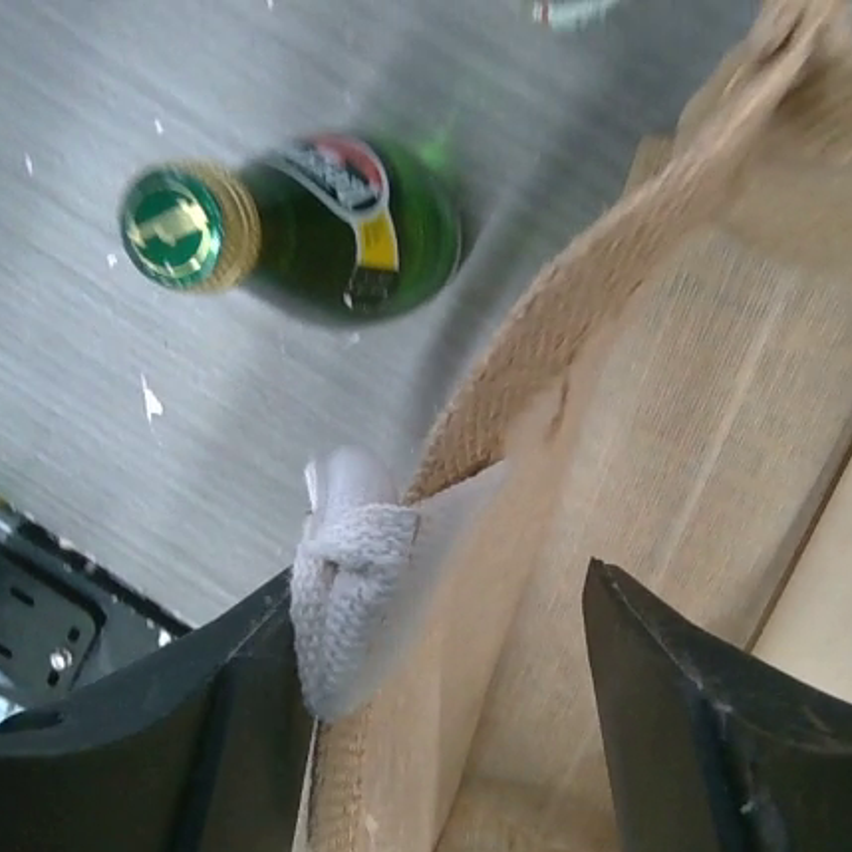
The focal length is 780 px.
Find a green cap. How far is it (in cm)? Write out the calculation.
Position in the image: (169, 213)
Endpoints: (171, 167), (171, 286)
Apparent size = 286 - 167 = 119 px
Actual size: about 2.4 cm
Depth = focal length * actual size / apparent size = 780 * 2.4 / 119 = 15.7 cm
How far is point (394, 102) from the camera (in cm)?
32.4
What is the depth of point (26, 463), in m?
0.409
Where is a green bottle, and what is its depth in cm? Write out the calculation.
Position in the image: (338, 227)
Endpoints: (289, 143), (289, 302)
Apparent size = 302 - 143 = 159 px
Actual size: about 4.5 cm
Depth = focal length * actual size / apparent size = 780 * 4.5 / 159 = 22.1 cm
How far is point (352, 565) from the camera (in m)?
0.107
